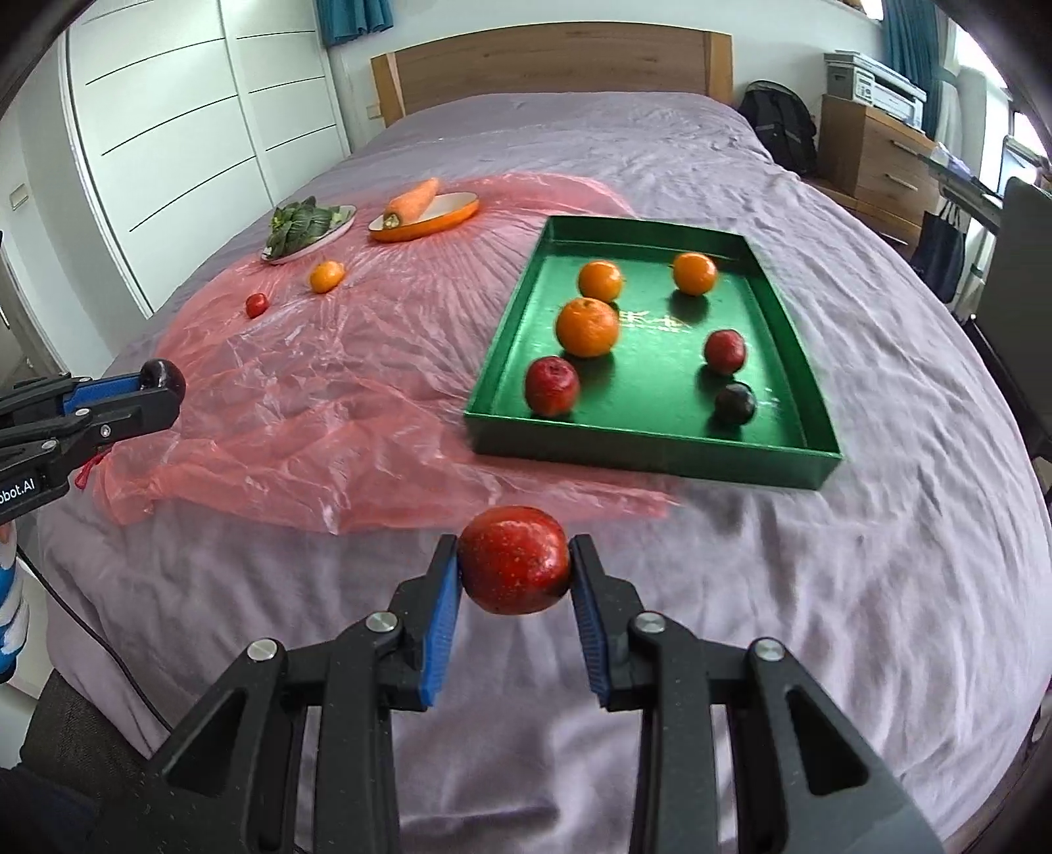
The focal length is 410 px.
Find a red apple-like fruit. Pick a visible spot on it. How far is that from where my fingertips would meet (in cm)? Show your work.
Where the fingertips would meet: pixel (516, 552), depth: about 12.9 cm
Red apple-like fruit: pixel (513, 552), depth: about 10.5 cm
Forward = object depth - fingertip depth = 10.5 - 12.9 = -2.4 cm
Right of the fingertips: about -0.1 cm
Down from the fingertips: about -0.7 cm
Total distance = sqrt(forward^2 + right^2 + down^2) = sqrt((-2.4)^2 + (-0.1)^2 + (-0.7)^2) = 2.5 cm
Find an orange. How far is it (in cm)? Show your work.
Location: (586, 324)
Edge pixels: (555, 327), (619, 327)
Span in pixels = 619 - 555 = 64 px
Physical span: about 4.4 cm
Depth = focal length * physical span / span in pixels = 410 * 4.4 / 64 = 28.2 cm
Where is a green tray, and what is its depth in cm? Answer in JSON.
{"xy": [641, 413], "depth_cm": 24.6}
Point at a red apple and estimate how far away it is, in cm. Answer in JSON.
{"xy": [724, 348], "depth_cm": 24.2}
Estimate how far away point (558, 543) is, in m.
0.108
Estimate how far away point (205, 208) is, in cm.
90.5
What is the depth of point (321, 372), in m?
0.309
